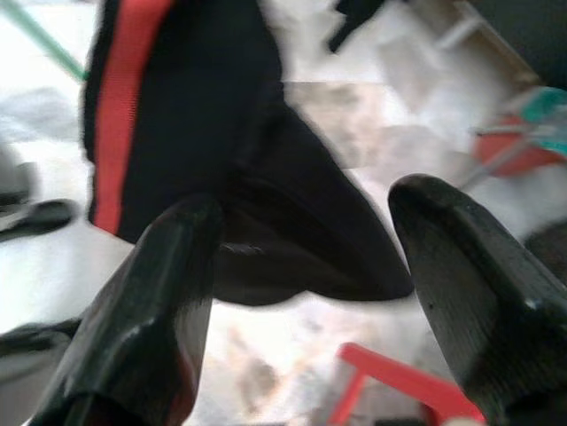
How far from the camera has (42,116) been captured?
82.9 centimetres

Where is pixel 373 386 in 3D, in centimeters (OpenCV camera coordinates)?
(23.2, 45.7, 91.6)

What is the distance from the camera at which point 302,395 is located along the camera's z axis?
863mm

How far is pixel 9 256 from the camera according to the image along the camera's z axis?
0.726 m

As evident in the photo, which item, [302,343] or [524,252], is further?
[302,343]

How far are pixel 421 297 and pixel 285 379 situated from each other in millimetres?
863

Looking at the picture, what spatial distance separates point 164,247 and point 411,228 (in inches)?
2.23

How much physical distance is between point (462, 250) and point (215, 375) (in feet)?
2.818

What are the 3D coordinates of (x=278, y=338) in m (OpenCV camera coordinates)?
(-0.013, 0.317, 0.876)

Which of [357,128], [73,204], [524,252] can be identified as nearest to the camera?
[524,252]

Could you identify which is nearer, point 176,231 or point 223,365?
point 176,231

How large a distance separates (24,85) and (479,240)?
105.2 cm

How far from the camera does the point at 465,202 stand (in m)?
0.074

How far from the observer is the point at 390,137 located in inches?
42.54

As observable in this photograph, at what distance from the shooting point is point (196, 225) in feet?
0.245

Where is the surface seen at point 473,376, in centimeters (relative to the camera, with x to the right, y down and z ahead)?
(3.6, 3.2, 6.7)

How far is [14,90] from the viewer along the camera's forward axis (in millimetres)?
827

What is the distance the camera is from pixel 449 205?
74 millimetres

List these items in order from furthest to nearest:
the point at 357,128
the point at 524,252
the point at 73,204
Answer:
the point at 357,128 > the point at 73,204 > the point at 524,252

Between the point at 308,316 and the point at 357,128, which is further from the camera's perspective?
the point at 357,128

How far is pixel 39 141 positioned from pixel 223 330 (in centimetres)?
60.9

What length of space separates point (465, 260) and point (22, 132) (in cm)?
98.8

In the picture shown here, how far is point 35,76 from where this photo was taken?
0.849m
